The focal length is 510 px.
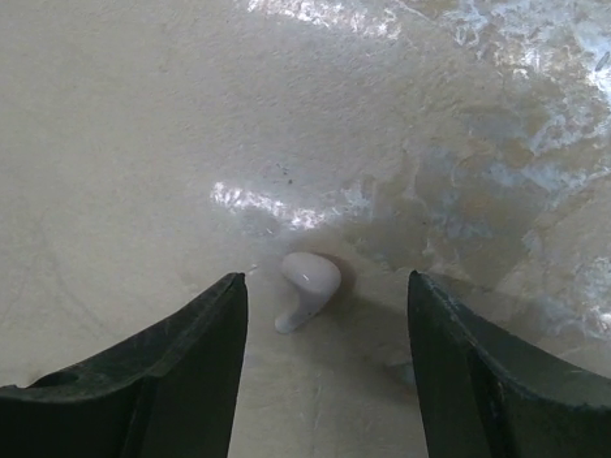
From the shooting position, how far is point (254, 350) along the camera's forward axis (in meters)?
0.178

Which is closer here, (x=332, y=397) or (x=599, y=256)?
(x=599, y=256)

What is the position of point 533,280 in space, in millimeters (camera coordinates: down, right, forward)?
(14, 64, 140)

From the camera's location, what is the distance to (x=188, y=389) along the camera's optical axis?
0.089 meters

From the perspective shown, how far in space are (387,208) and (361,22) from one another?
0.176 feet

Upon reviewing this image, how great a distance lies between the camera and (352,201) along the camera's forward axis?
0.155 meters

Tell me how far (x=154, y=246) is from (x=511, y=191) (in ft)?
0.397

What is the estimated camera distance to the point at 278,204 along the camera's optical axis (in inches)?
6.46

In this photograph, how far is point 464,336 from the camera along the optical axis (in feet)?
0.306

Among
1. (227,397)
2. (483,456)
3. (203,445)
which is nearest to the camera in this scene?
(483,456)

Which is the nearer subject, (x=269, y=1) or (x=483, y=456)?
(x=483, y=456)

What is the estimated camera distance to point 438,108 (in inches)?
5.53

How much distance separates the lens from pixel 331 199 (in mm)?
157

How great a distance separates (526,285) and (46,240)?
17.5 centimetres

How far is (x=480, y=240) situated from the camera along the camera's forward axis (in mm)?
143

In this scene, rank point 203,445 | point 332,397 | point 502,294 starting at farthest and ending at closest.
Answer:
point 332,397
point 502,294
point 203,445

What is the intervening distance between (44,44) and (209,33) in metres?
0.067

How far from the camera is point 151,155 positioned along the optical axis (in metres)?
0.178

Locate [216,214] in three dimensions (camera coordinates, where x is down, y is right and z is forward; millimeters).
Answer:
(-5, -29, 173)

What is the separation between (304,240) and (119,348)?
8.0 centimetres

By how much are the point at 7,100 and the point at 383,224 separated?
150 millimetres

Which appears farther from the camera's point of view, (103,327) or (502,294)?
(103,327)

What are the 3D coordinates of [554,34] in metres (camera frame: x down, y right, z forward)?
(-0.050, 0.064, 0.127)
